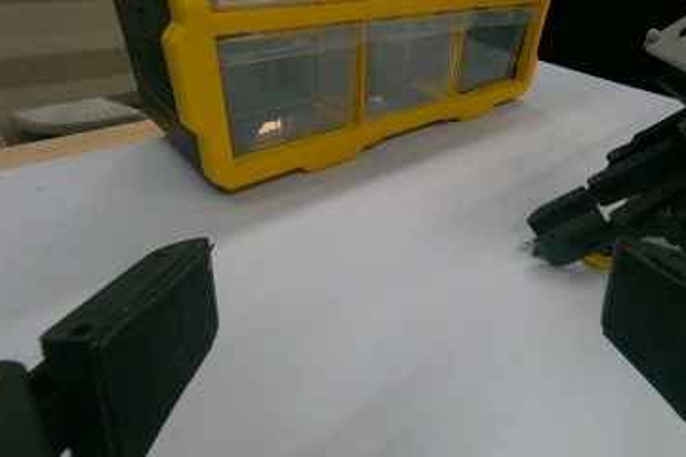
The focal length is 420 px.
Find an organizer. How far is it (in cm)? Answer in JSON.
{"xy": [281, 80], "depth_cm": 29.1}
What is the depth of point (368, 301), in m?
0.226
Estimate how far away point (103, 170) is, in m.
0.323
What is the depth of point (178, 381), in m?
0.072
